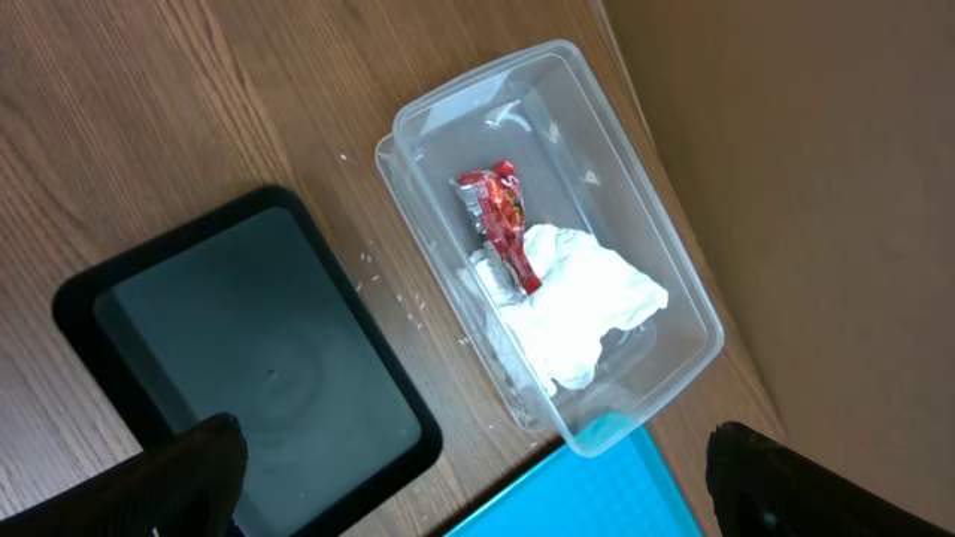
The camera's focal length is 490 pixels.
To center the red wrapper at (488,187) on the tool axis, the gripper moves 8 mm to the right and 64 mm down.
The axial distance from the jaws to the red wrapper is 387 mm.
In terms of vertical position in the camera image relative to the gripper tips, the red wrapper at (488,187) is further up.
